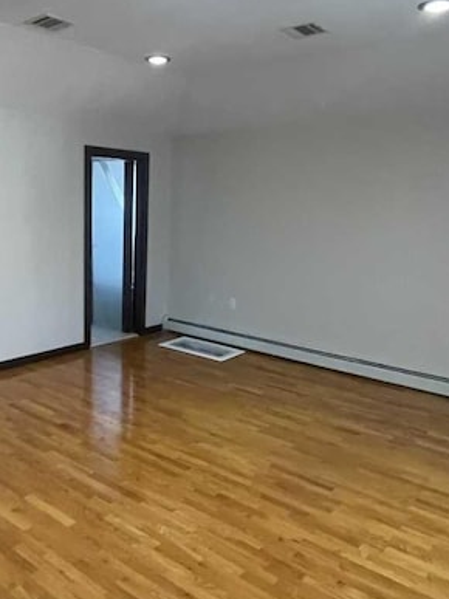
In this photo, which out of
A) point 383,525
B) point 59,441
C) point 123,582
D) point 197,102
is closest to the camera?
point 123,582

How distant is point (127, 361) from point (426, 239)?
2876 mm

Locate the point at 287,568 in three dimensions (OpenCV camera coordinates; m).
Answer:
(0.26, 1.18, 2.37)

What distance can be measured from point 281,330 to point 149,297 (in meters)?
1.56

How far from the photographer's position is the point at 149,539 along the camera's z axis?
2.46 metres

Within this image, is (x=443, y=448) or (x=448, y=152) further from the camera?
(x=448, y=152)

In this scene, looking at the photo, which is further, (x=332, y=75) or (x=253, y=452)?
(x=332, y=75)

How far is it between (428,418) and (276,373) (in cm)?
136

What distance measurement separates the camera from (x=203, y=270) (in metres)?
6.05

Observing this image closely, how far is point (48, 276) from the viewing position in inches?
195

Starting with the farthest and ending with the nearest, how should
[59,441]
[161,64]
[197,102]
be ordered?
1. [197,102]
2. [161,64]
3. [59,441]

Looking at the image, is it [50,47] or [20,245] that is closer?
[50,47]

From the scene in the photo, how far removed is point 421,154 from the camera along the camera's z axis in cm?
469

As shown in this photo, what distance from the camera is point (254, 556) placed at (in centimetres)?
243

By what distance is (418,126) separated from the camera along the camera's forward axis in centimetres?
467

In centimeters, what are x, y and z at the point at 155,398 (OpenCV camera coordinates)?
(-57, 79, 422)

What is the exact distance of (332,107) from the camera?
4752mm

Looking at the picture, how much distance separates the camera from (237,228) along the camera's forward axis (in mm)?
5748

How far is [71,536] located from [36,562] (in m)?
0.23

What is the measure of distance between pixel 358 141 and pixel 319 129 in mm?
402

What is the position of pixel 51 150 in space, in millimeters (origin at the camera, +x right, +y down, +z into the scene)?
(-1607, -1362, 4768)

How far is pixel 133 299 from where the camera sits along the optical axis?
6043 mm

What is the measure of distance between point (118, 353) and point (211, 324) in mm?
1189
